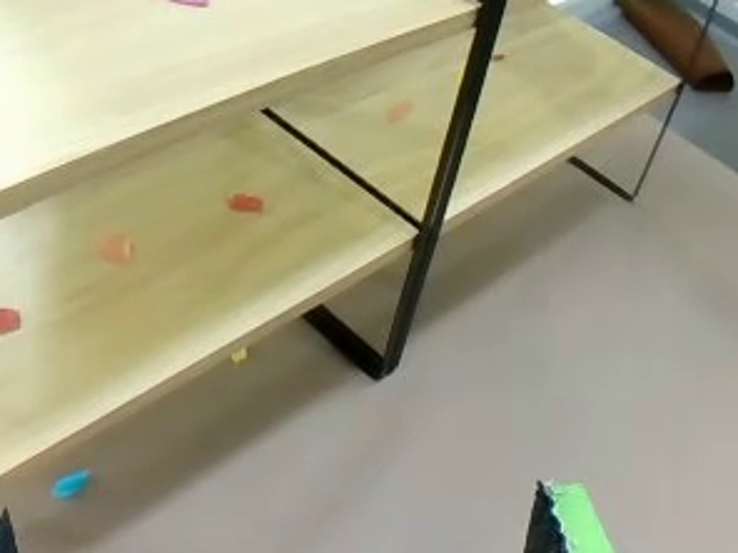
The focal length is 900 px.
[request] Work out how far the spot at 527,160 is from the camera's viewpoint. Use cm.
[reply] 72.2
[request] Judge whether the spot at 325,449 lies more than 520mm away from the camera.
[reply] yes
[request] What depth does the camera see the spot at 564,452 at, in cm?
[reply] 72.0
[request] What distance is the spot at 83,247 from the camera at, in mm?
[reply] 560
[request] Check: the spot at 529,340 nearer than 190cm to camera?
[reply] yes
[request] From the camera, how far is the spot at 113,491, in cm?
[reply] 61.8
